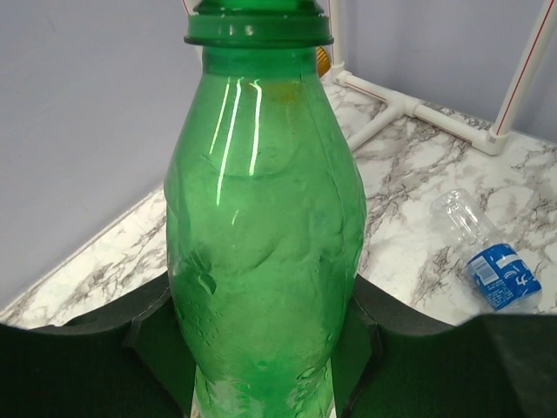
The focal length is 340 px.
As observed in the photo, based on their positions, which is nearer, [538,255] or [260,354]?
[260,354]

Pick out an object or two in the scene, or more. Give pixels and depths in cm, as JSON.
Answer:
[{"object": "green bottle", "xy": [261, 235], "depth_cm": 7.2}]

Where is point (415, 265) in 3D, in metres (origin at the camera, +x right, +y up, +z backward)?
(0.201, -0.078, -0.509)

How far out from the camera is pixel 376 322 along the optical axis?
7.4 cm

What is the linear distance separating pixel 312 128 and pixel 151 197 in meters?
0.670

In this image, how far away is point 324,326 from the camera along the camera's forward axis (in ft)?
0.289

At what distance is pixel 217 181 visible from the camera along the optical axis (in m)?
0.071

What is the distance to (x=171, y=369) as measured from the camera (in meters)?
0.094

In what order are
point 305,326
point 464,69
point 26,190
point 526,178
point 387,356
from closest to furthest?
point 387,356 < point 305,326 < point 26,190 < point 526,178 < point 464,69

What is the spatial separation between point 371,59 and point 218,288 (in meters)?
0.857

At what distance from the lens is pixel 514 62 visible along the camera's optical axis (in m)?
0.605

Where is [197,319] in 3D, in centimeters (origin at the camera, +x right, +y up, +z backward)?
(-2.1, -2.7, -8.7)

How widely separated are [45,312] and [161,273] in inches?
7.99

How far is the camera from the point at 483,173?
58.9 centimetres

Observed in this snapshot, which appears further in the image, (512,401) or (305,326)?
(305,326)

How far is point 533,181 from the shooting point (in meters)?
0.564

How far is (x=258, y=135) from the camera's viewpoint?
0.068 metres

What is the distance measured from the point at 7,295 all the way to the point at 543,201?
0.909m
